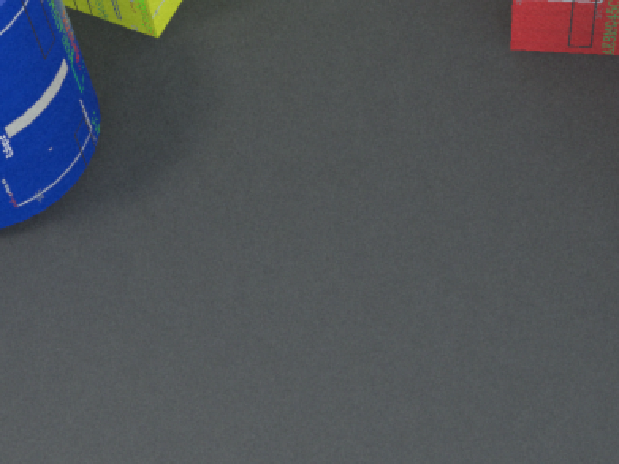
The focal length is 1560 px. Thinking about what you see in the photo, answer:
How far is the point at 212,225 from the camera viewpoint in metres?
0.541

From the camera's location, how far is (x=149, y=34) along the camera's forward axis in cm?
58.3

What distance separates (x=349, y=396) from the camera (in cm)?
50.5

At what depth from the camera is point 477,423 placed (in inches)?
19.53

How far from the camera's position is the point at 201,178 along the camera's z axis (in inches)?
21.71
